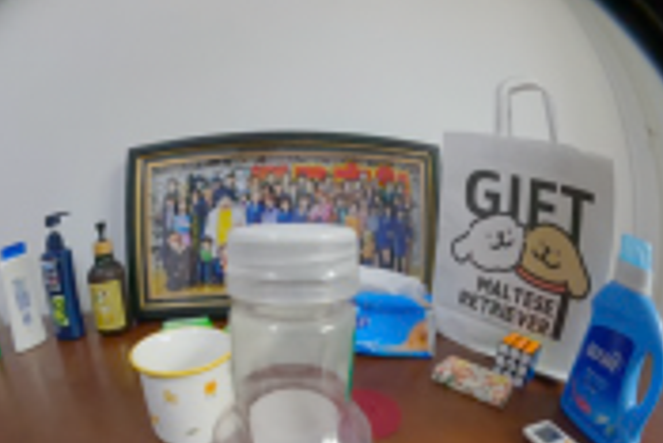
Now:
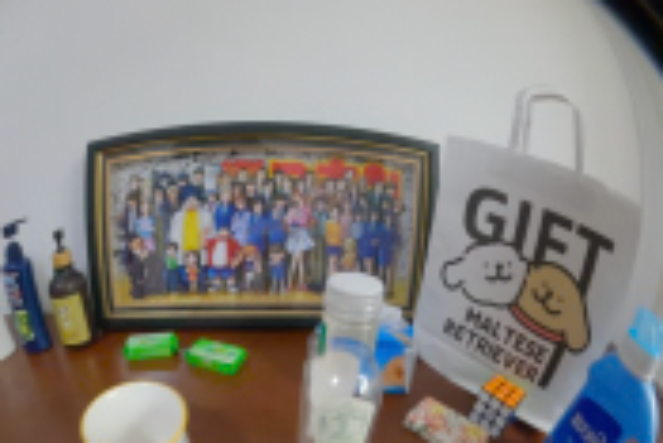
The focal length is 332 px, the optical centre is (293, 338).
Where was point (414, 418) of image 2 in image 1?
[442, 370]
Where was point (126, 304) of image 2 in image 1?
[161, 296]
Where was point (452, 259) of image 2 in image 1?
[459, 236]
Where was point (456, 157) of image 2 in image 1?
[453, 148]
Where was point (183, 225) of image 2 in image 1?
[217, 221]
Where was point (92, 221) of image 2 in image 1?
[132, 218]
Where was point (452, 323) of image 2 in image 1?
[466, 294]
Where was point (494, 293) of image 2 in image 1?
[499, 259]
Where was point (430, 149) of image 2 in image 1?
[431, 151]
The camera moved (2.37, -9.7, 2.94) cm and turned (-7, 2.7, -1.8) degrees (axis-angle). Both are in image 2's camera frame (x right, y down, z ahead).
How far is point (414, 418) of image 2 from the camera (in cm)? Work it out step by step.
Same point in image 1: (442, 370)
Lens distortion: too large to triangulate
Estimated depth ≈ 36.7 cm
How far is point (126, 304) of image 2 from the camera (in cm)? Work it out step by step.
Same point in image 1: (161, 296)
Lens distortion: too large to triangulate
Estimated depth ≈ 52.9 cm
